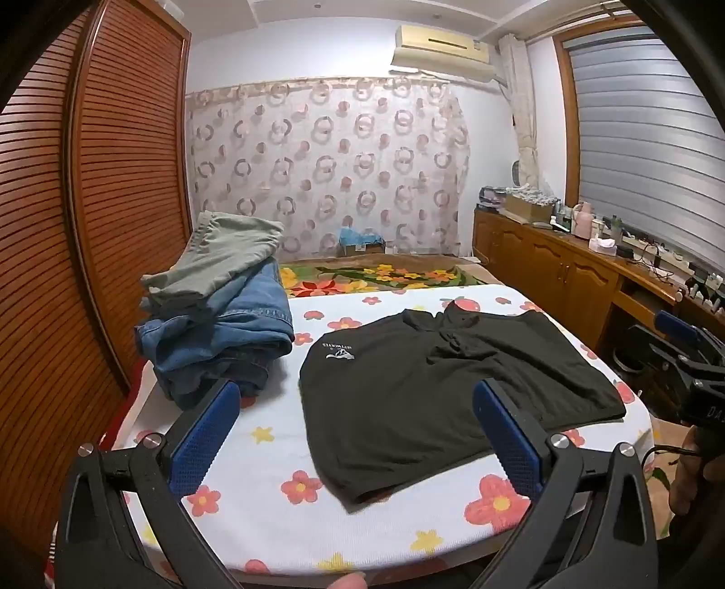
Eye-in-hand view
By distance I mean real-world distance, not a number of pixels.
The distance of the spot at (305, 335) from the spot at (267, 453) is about 0.200 metres.
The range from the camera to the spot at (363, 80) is 1.563 metres.
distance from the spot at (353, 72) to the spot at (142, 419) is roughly 2.273 metres
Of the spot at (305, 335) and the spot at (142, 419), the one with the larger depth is the spot at (305, 335).
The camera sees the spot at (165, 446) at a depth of 0.061 metres.
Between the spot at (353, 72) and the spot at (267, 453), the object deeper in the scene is the spot at (353, 72).
